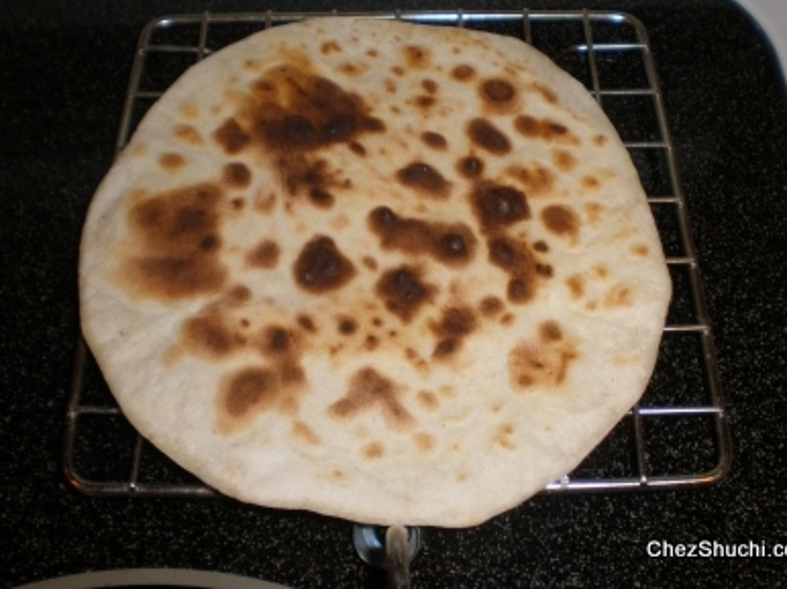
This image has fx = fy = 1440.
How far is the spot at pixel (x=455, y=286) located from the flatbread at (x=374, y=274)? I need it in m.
Roughly 0.030 m

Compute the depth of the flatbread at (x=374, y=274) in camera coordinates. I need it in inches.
Roughly 20.4 in

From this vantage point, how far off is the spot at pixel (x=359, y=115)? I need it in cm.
Roughly 55.7 cm

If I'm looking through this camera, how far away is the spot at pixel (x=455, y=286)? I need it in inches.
Roughly 20.4 in

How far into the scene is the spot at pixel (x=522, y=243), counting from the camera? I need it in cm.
Roughly 52.9 cm

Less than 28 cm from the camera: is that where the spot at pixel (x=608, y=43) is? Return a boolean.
False

